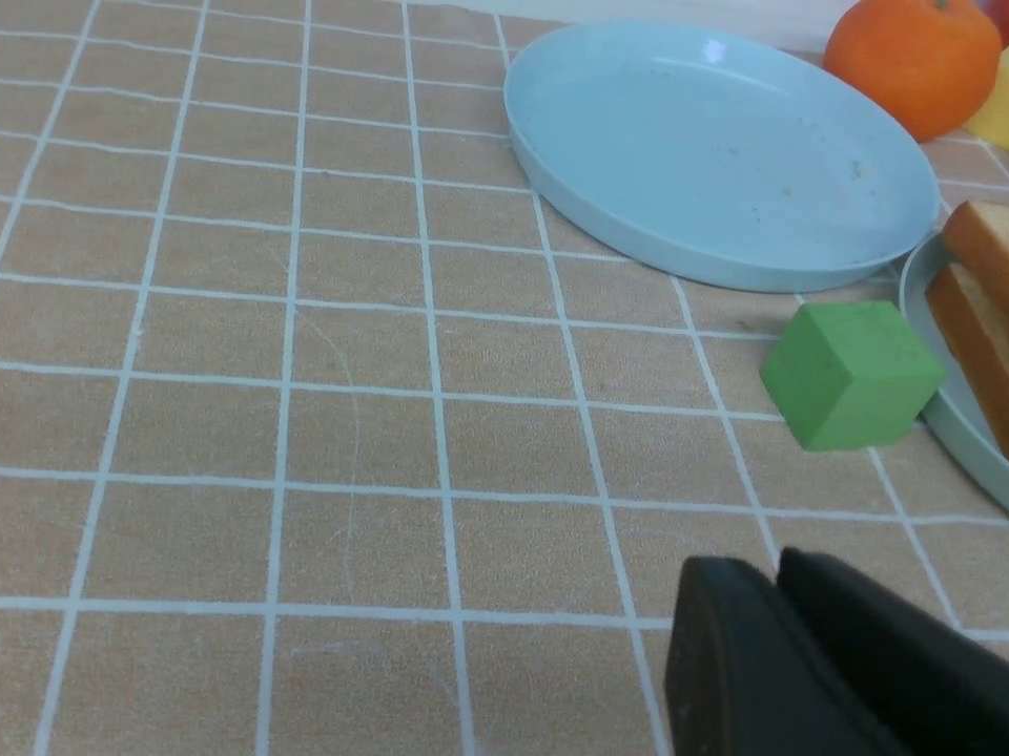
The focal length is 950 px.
will need to grip the green cube, how wide is it
Approximately 4.8 cm.
Let me check the distance from the green cube located at column 849, row 374 to the mint-green plate located at column 952, row 413.
Approximately 4.8 cm.
